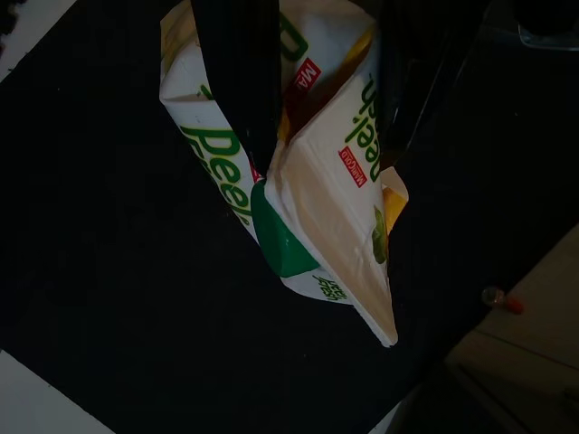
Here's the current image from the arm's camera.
Where along the depth axis is the point at <193, 306>, counting from the camera? Answer in meters. Just the number.
Answer:
0.679
Along the camera's optical axis, how much farther is the point at <153, 231> than the point at <312, 64>? Answer in meters. Just the number.
Answer:
0.558
What distance separates the point at <522, 302> from the camera? Answer in meters. Just the number.
Answer:
0.765
